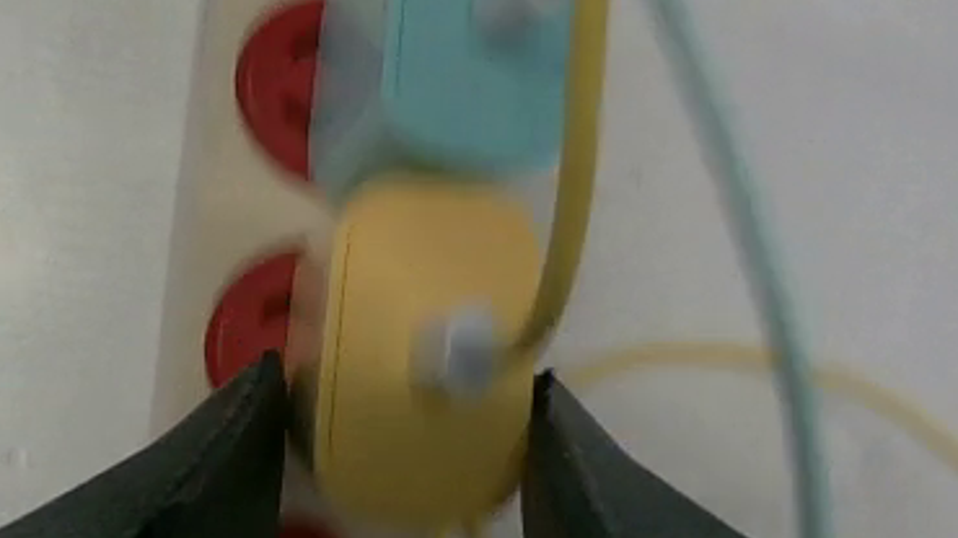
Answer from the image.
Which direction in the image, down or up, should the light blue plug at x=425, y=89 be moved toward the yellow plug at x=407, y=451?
Down
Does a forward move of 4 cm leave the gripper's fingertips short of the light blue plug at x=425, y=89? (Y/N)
N
